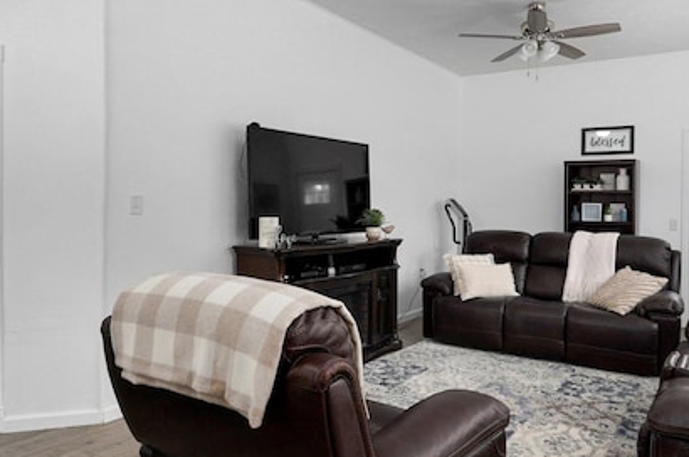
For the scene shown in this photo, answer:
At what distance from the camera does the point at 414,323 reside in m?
5.46

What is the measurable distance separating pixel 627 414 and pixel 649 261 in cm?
168

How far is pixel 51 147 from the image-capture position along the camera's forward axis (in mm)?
3017

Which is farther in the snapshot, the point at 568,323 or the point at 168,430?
the point at 568,323

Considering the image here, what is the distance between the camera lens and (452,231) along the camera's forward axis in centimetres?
629

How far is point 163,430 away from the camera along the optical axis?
163 centimetres

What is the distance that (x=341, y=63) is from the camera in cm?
464

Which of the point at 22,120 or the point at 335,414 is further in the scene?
the point at 22,120

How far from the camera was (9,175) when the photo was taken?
2984 millimetres

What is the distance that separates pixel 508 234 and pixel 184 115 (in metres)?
3.07

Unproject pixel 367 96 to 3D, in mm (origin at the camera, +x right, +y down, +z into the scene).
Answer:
(236, -1276, 4946)

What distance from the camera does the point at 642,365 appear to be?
3536mm

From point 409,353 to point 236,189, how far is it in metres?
1.93

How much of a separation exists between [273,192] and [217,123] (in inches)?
23.2

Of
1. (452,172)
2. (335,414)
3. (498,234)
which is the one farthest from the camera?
(452,172)

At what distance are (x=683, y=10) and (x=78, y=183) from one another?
4.58m

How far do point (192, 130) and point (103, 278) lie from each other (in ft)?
3.44

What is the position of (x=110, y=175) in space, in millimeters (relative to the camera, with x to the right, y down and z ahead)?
(-1294, -306, 3137)

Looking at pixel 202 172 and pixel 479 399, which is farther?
pixel 202 172

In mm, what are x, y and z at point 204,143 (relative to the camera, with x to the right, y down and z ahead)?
(-902, -568, 3570)

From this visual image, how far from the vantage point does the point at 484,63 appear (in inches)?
224

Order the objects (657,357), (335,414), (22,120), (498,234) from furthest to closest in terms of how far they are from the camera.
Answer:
1. (498,234)
2. (657,357)
3. (22,120)
4. (335,414)

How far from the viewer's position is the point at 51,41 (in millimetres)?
2993
